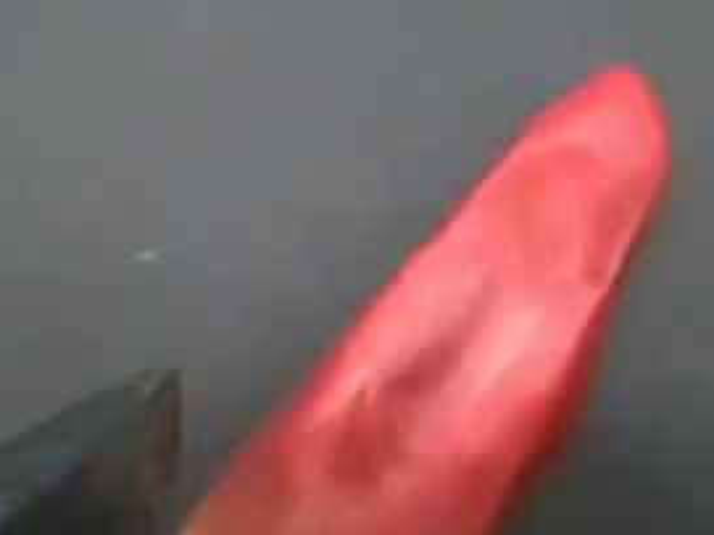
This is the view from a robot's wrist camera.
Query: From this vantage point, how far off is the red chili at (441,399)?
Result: 0.119 metres or so.
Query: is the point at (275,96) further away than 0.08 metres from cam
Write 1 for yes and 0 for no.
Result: 1
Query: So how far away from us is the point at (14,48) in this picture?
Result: Its depth is about 0.162 metres.
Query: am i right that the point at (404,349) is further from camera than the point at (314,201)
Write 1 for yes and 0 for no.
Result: 0
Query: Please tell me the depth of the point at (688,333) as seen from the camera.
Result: Roughly 0.148 metres.
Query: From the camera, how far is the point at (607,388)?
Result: 0.148 metres or so.
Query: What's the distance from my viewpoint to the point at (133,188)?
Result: I'd estimate 0.157 metres.
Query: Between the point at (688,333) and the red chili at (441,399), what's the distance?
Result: Looks like 0.055 metres.
